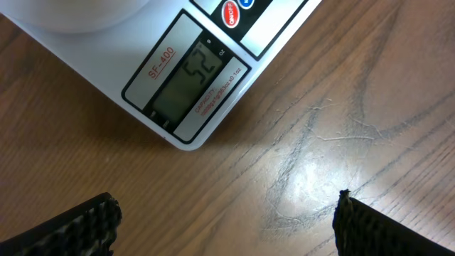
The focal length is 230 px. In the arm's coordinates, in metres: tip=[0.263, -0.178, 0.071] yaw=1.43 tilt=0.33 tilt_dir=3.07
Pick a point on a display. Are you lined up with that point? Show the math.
Display: at (182, 91)
Going straight down, the gripper lands at: (230, 159)
Error right in the image ≈ -0.031 m
Error up in the image ≈ 0.050 m
Image right, in the arm's axes = (cos(yaw), sin(yaw)) = (cos(1.43), sin(1.43)) = (0.140, 0.990)
Image up, in the arm's axes = (-sin(yaw), cos(yaw)) = (-0.990, 0.140)
Move = error right × image right + error up × image up = -0.031 × (0.140, 0.990) + 0.050 × (-0.990, 0.140) = (-0.054, -0.024) m
New position = tip + move = (0.263, -0.178) + (-0.054, -0.024) = (0.209, -0.202) m
Distance to move = √((-0.054)² + (-0.024)²) = 0.059 m
Lined up (within 0.02 m)? 0.059 ≥ 0.02, so no
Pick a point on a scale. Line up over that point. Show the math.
Scale: at (175, 62)
Going straight down, the gripper lands at: (230, 159)
Error right in the image ≈ -0.035 m
Error up in the image ≈ 0.068 m
Image right, in the arm's axes = (cos(yaw), sin(yaw)) = (cos(1.43), sin(1.43)) = (0.140, 0.990)
Image up, in the arm's axes = (-sin(yaw), cos(yaw)) = (-0.990, 0.140)
Move = error right × image right + error up × image up = -0.035 × (0.140, 0.990) + 0.068 × (-0.990, 0.140) = (-0.072, -0.025) m
New position = tip + move = (0.263, -0.178) + (-0.072, -0.025) = (0.191, -0.203) m
Distance to move = √((-0.072)² + (-0.025)²) = 0.076 m
Already lined up (within 0.02 m)? 0.076 ≥ 0.02, so no
